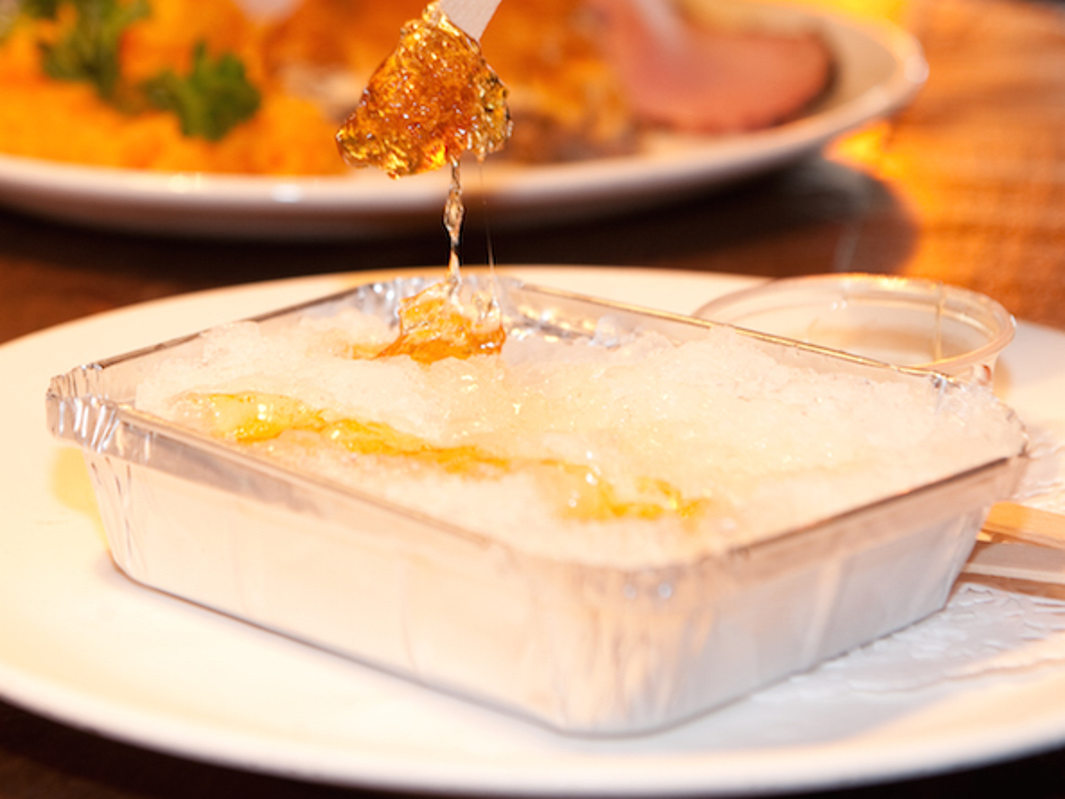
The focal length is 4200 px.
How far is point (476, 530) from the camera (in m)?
0.588
